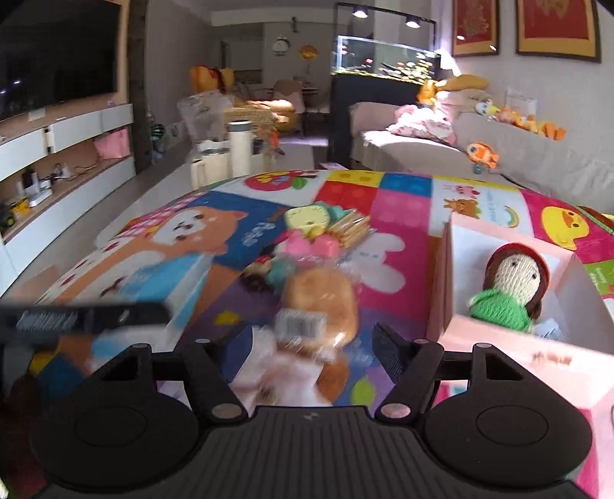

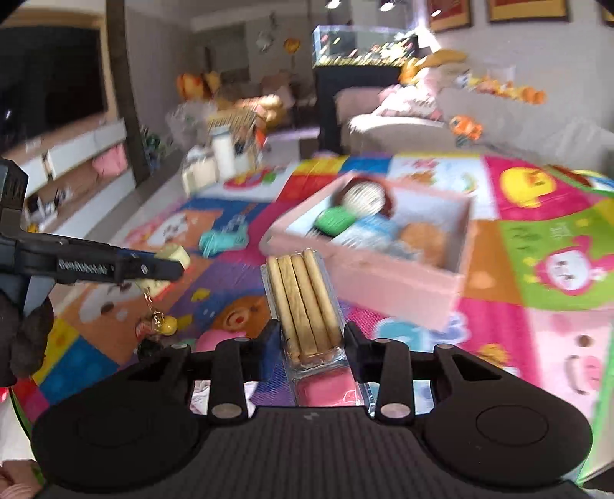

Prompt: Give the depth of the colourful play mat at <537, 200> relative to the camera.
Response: 385 millimetres

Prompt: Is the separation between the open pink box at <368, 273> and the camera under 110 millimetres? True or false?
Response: false

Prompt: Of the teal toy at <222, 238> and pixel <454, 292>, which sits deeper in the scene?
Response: the teal toy at <222, 238>

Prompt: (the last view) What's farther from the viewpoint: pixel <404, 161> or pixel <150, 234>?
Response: pixel <404, 161>

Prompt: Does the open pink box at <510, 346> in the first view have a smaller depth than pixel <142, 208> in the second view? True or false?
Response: true

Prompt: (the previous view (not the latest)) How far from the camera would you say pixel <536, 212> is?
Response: 408 millimetres

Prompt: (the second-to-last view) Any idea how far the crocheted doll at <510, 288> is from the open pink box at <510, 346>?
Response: 95 millimetres

